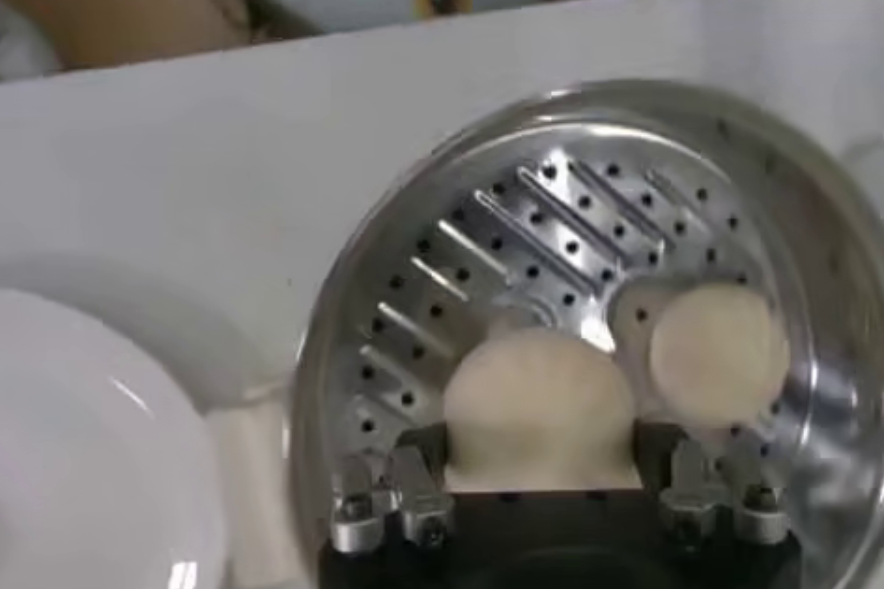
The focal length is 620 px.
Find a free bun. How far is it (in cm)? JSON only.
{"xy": [718, 354], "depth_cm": 30.9}
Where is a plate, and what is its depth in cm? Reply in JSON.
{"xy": [34, 474], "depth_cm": 41.0}
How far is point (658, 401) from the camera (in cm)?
34.5
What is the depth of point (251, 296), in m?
0.437
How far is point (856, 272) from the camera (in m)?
0.311
